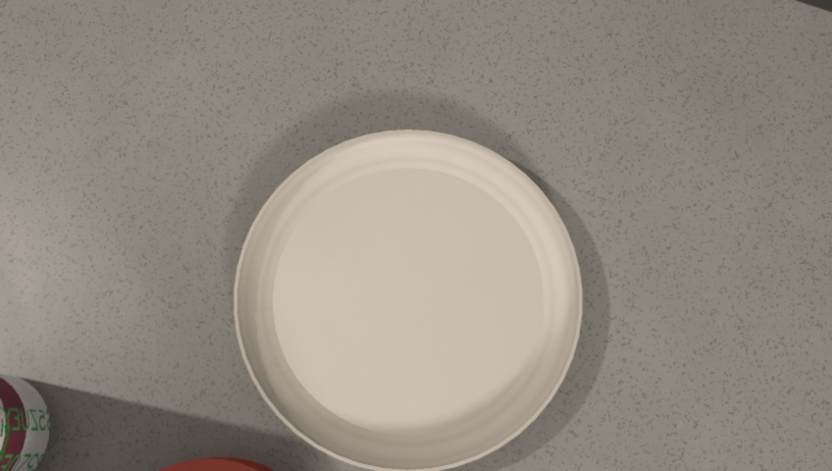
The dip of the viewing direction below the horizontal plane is 74 deg.
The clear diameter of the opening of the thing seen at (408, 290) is 156 mm.
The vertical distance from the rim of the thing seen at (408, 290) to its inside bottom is 11 mm.
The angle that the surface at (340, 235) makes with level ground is 0 deg.
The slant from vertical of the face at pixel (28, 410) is 0 deg.
